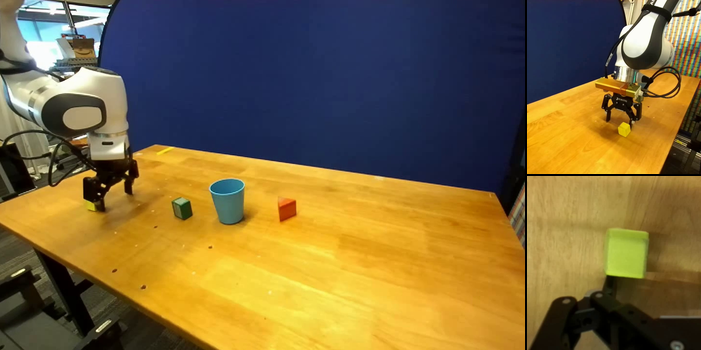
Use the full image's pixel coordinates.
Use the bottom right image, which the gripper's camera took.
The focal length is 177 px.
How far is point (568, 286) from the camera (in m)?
0.155
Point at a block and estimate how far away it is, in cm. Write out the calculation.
Position in the image: (627, 254)
Endpoints: (623, 277), (628, 229)
Size in pixels = √((628 - 623)² + (277 - 229)²) = 48 px
Physical size ≈ 3.4 cm
Distance = focal length · physical size / size in pixels = 177 · 3.4 / 48 = 12.5 cm
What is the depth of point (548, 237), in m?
0.150
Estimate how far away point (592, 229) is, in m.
0.150
